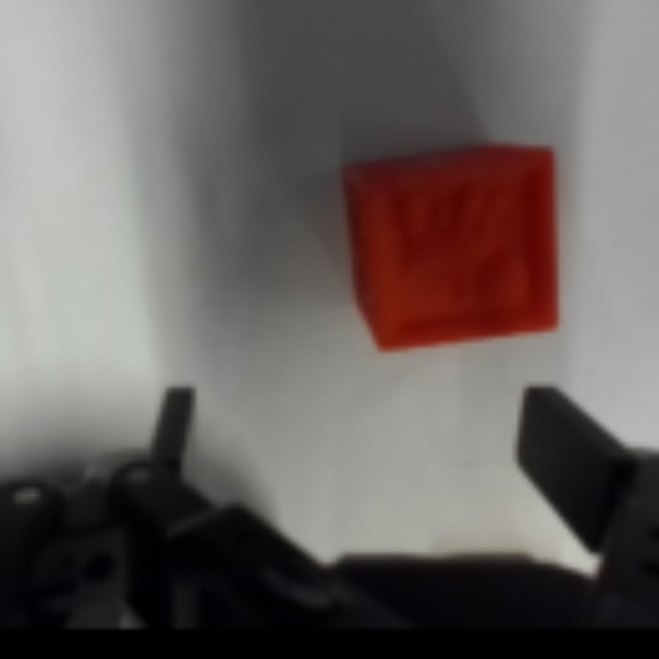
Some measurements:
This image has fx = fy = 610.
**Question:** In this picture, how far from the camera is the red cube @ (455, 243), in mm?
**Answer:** Roughly 185mm.

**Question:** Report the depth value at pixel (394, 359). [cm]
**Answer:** Roughly 25cm.

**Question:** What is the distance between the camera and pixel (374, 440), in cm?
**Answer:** Roughly 26cm.

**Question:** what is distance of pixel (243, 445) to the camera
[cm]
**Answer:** Roughly 25cm.

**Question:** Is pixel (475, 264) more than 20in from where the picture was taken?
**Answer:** No.

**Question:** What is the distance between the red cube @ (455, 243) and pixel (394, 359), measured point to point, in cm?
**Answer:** Roughly 7cm.

